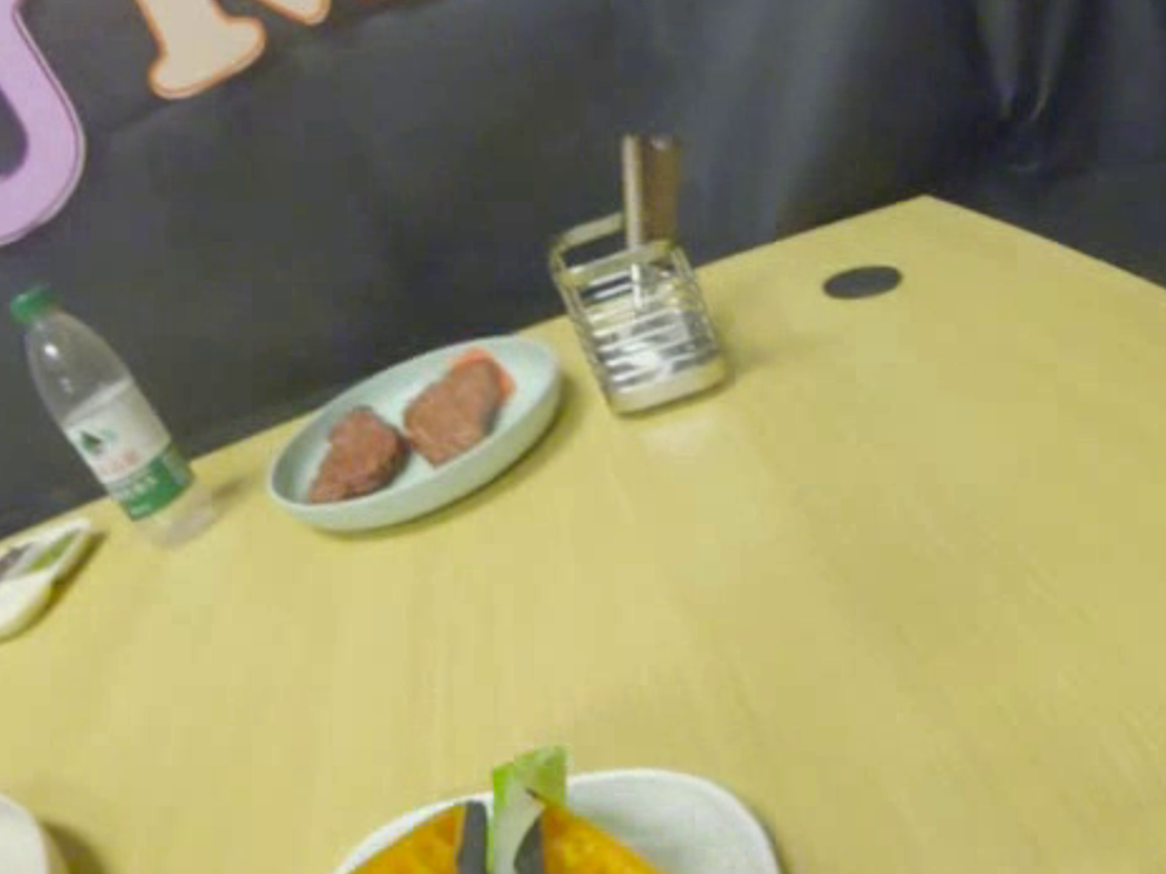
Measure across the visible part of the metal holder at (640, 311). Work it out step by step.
Physical size ≈ 8.0 cm
Edges: (561, 291), (691, 262)
Apparent size = √((691 - 561)² + (291 - 262)²) = 133 px
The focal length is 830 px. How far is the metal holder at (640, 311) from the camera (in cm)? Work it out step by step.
Distance = focal length × physical size / apparent size = 830 × 8.0 / 133 = 49.9 cm
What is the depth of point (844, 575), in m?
0.31
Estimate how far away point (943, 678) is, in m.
0.25
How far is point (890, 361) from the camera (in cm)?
44.2
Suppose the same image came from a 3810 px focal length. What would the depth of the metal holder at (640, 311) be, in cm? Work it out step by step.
Distance = focal length × physical size / apparent size = 3810 × 8.0 / 133 = 229.2 cm
